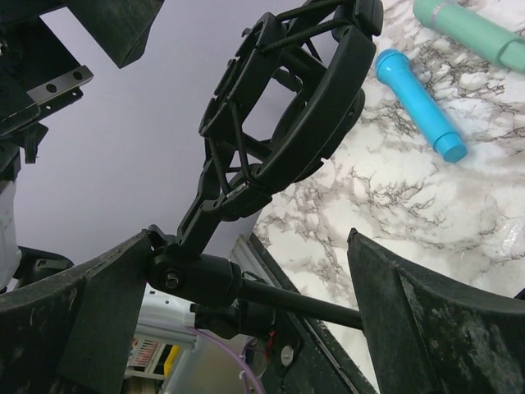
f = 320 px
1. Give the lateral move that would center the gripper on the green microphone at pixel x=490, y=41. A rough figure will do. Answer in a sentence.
That's 25 centimeters right.
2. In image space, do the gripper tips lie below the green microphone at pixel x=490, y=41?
Yes.
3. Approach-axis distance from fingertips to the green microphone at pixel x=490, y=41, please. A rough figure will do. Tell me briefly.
Looks like 27 centimeters.
